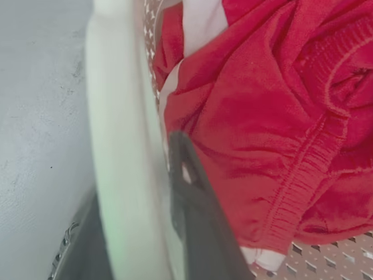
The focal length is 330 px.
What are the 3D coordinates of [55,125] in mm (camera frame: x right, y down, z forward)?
(-154, -18, 376)

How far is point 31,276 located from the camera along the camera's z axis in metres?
0.414

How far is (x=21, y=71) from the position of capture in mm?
352

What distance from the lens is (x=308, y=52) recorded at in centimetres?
20.8

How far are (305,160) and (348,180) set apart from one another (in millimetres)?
55

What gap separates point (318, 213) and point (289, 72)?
4.64 inches

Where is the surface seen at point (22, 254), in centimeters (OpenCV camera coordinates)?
(-20.6, 14.4, 40.5)

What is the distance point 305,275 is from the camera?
23.9cm

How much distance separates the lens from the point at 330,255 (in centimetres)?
25.4

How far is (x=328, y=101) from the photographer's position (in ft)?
0.688

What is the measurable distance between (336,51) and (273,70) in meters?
0.037

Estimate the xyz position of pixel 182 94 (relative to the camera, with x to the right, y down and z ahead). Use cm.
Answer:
(-0.3, -3.1, 22.3)

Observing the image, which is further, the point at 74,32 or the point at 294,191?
the point at 74,32

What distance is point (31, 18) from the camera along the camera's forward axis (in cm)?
33.9

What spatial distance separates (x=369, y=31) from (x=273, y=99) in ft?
0.219

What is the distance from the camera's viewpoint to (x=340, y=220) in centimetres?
26.1

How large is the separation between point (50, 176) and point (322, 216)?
0.975 feet

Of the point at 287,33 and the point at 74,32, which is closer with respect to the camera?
the point at 287,33

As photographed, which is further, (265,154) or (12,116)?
(12,116)

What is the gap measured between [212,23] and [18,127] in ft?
0.868

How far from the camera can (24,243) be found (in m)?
0.402
